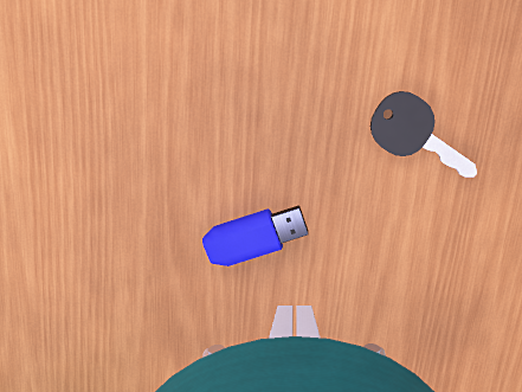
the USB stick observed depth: 21.1 cm
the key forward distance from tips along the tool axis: 5.3 cm
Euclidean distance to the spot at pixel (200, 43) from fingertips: 10.8 cm
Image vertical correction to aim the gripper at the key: Up
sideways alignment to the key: Right: 4.7 cm
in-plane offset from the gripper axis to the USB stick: Left: 1.6 cm and up: 1.4 cm
